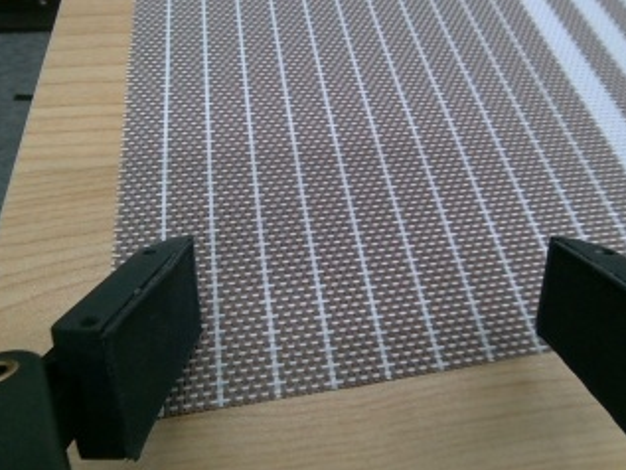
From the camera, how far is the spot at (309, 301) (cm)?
approximately 10.7cm

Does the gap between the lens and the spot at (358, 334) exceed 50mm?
yes

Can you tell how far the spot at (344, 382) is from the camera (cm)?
approximately 9.8cm

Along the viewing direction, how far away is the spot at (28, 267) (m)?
approximately 0.112m

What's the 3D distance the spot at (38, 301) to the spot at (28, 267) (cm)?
approximately 1.1cm

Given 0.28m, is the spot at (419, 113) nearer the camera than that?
yes

